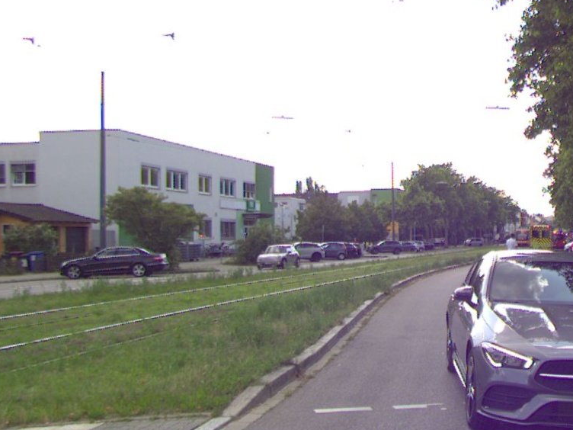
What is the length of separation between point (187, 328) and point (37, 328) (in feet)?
9.39

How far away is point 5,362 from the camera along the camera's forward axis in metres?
10.2

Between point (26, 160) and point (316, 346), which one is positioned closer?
point (316, 346)

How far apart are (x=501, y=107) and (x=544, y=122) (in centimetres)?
1209

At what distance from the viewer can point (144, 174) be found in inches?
2529

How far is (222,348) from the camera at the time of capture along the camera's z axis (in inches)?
404

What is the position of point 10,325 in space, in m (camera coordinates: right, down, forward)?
(-4.95, 1.97, 15.20)

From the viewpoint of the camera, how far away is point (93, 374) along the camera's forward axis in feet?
28.3

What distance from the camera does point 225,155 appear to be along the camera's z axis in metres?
73.8

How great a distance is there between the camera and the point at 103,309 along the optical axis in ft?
57.9

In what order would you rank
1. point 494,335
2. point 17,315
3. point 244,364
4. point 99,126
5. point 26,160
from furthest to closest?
point 26,160 → point 99,126 → point 17,315 → point 244,364 → point 494,335

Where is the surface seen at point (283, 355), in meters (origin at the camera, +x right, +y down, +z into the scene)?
(-0.01, 1.53, 8.69)

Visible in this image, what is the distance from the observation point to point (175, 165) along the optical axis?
65.3 metres

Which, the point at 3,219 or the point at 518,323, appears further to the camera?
the point at 3,219

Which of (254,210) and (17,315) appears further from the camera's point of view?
(254,210)

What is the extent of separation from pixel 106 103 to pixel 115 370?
3998 centimetres

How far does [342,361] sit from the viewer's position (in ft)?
30.7

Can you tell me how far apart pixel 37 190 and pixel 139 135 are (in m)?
8.11

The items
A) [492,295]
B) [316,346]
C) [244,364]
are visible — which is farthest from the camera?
[316,346]

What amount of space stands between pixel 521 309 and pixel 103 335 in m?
8.37

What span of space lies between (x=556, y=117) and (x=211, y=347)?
16.4m

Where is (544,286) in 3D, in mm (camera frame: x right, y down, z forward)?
(2996, 798, 8445)

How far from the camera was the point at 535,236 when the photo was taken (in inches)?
2787
